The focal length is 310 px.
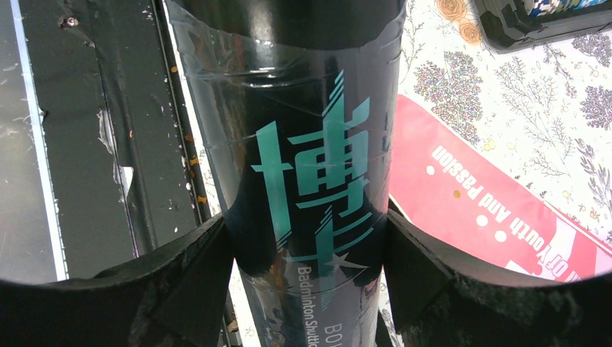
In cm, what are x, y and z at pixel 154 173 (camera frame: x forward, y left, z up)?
(30.5, 15.2, 0.4)

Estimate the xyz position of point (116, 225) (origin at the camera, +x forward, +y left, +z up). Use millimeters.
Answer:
(291, 181, -46)

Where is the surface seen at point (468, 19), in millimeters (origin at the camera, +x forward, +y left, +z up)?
(384, -199, 195)

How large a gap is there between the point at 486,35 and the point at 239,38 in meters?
0.42

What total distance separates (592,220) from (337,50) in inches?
17.70

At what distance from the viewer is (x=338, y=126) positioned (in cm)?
8.2

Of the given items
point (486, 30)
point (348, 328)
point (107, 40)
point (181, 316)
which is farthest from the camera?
point (486, 30)

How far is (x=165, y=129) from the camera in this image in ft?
1.03

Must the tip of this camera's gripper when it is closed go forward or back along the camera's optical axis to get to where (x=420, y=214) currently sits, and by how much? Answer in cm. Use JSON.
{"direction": "forward", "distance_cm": 17.4}

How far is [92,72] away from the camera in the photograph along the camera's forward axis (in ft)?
1.01

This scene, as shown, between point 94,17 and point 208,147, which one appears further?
point 94,17

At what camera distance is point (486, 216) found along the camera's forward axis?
33.3 centimetres

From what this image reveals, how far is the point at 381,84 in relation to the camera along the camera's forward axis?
0.08 m

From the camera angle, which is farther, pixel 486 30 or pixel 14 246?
pixel 486 30

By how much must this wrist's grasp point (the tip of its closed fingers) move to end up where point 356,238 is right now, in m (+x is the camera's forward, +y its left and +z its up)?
(-0.045, -0.017, -0.002)

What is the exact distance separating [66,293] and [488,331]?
7.0 centimetres

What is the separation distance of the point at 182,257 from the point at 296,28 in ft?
0.22

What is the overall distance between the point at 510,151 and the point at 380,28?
0.36 m

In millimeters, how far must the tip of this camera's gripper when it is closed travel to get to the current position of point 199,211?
192

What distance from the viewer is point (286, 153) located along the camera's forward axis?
0.08 metres

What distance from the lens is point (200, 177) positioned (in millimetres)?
313

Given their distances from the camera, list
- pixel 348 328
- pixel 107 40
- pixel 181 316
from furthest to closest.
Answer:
pixel 107 40 > pixel 348 328 > pixel 181 316

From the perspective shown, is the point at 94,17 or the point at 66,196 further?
the point at 94,17

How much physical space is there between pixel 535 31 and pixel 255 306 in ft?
1.30

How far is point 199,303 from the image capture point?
93 millimetres

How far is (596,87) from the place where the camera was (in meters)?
0.40

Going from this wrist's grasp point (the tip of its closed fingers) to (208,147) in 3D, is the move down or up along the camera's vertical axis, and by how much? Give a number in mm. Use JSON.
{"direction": "up", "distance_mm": 27}
